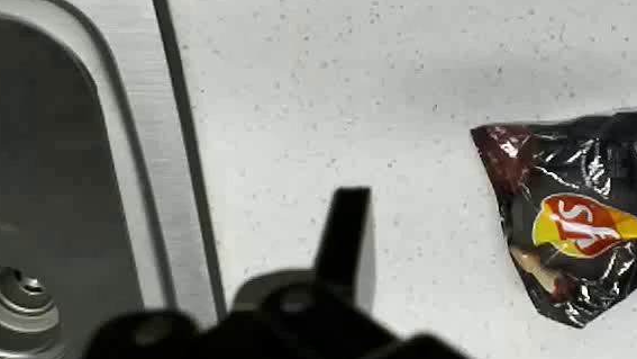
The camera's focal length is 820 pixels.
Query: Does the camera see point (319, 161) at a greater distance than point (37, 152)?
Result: no
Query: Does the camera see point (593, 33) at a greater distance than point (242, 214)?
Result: no
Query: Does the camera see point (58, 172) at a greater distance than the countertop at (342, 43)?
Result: yes
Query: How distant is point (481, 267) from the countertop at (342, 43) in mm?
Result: I'd say 158 millimeters.
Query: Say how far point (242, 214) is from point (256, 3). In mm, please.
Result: Somewhere around 126 millimeters.
